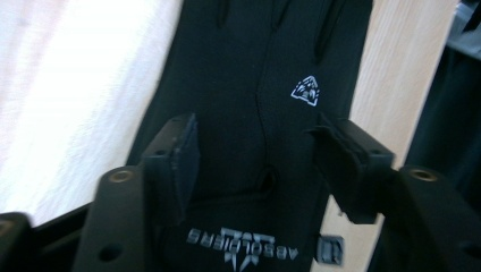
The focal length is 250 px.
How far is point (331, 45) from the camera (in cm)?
12.7
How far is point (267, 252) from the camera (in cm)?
11.5
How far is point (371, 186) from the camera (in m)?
0.077
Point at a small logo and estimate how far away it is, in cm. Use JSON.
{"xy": [306, 92], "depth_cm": 12.0}
